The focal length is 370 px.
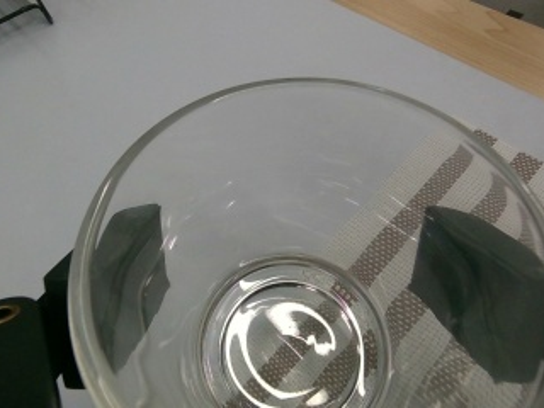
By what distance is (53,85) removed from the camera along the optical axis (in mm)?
230

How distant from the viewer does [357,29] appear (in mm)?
244

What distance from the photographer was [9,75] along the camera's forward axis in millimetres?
237

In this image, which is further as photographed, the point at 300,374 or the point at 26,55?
the point at 26,55

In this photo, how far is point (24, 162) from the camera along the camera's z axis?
7.84 inches

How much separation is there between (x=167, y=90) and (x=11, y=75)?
112 millimetres

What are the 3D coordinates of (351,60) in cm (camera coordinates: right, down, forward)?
(4.9, -8.9, 22.9)

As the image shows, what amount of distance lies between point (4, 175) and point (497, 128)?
265 mm

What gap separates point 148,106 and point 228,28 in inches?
3.30

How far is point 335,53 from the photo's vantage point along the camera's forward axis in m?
0.233

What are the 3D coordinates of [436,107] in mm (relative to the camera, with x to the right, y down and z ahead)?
(90, -53, 206)

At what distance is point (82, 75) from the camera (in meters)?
0.233

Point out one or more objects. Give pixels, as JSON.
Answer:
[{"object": "clear round drinking glass", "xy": [317, 255]}]

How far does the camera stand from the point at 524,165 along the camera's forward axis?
18.4 cm

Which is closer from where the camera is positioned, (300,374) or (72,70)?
(300,374)

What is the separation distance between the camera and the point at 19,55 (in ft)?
0.813

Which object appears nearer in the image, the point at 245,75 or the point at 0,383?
the point at 0,383

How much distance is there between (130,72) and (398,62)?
0.550 feet
